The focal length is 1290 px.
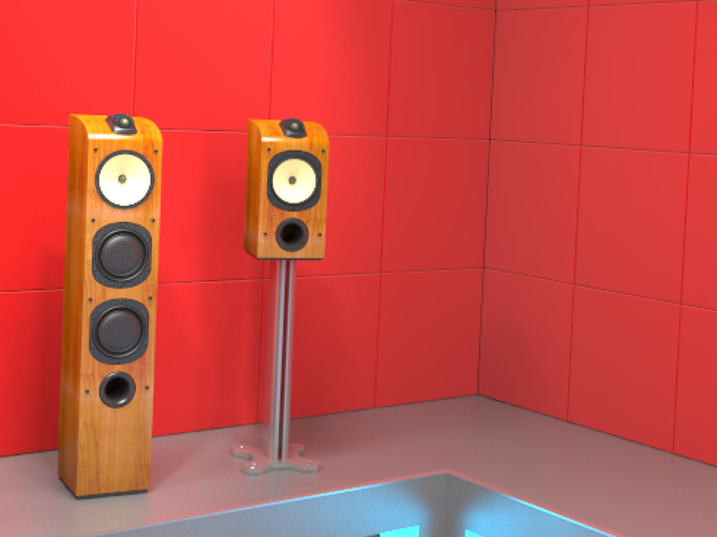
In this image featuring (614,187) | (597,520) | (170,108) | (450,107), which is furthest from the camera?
(450,107)

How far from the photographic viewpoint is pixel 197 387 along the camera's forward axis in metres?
4.38

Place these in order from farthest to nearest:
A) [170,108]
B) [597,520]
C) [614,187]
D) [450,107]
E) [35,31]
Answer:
[450,107] → [614,187] → [170,108] → [35,31] → [597,520]

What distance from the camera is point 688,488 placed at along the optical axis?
3.91 metres

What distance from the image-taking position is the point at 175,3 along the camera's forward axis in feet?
13.6

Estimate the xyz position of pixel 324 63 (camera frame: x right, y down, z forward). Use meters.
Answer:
(-0.12, -0.72, 4.50)

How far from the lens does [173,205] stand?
4238 millimetres

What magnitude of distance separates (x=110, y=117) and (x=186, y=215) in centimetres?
74

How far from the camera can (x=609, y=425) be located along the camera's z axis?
14.9 feet

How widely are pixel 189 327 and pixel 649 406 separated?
1.56 m

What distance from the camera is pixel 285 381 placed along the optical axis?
396cm

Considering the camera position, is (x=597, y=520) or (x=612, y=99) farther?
(x=612, y=99)

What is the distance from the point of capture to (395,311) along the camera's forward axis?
482 cm

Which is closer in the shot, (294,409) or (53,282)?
(53,282)

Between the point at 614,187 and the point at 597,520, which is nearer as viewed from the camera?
the point at 597,520

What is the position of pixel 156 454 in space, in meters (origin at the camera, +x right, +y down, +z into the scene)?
(-0.62, 0.57, 4.10)

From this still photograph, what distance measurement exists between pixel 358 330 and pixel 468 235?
0.60 m

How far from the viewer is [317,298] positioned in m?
4.61

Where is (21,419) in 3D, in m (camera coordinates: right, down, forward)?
(-1.02, 0.45, 4.04)

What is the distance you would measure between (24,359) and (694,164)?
86.5 inches

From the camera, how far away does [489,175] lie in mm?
4992

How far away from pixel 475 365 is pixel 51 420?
1.71 m

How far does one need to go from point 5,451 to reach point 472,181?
6.47 feet
